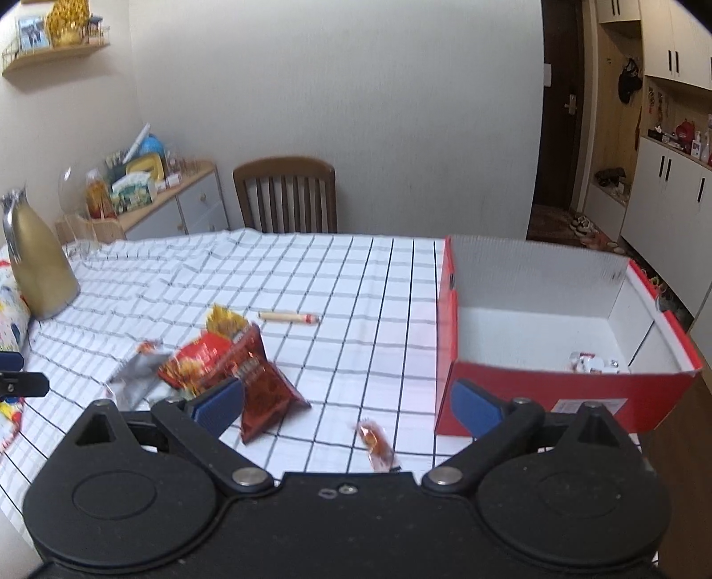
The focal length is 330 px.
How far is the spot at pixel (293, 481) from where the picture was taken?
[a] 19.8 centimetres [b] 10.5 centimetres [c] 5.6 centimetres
c
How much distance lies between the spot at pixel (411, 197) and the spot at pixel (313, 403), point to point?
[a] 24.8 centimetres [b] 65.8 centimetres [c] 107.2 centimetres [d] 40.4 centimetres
c
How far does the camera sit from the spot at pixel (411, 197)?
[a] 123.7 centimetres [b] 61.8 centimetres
a
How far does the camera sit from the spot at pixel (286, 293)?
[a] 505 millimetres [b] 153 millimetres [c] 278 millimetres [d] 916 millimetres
a
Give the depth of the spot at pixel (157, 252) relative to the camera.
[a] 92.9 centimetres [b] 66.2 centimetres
b
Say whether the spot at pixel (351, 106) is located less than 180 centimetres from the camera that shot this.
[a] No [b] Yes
b
